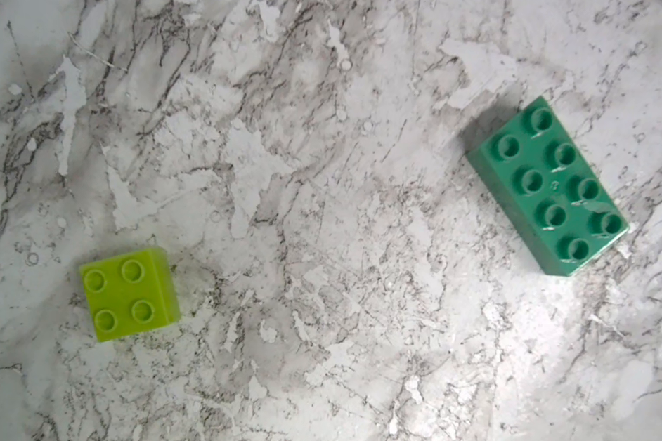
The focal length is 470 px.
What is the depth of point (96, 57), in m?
0.20
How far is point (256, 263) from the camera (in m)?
0.21
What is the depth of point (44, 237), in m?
0.21
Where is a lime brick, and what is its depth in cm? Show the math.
Position in the image: (128, 284)
Edge pixels: (88, 304), (172, 283)
Size in the image = sqrt((172 - 88)^2 + (304 - 283)^2) = 87 px
True size ≈ 3.4 cm
Distance = focal length * true size / size in the image = 470 * 3.4 / 87 = 18.4 cm
